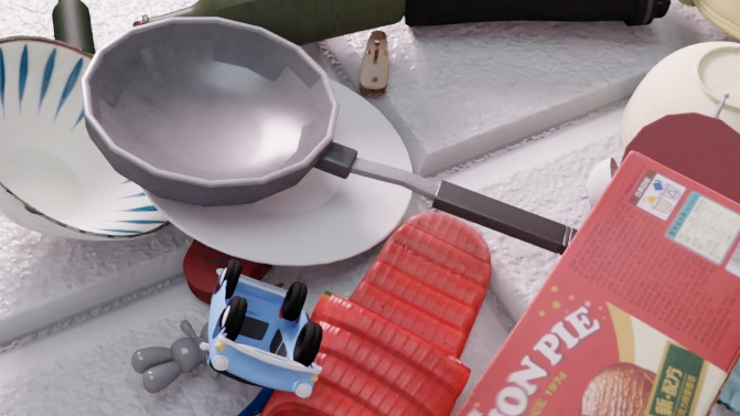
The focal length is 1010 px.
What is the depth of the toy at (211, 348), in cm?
64.7
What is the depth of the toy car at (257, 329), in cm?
57.6
